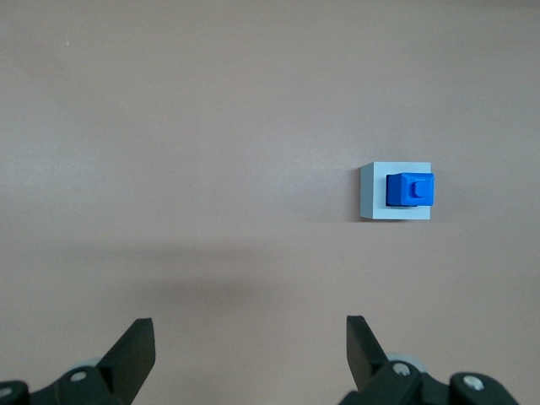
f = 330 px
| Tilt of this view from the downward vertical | 1 degree |
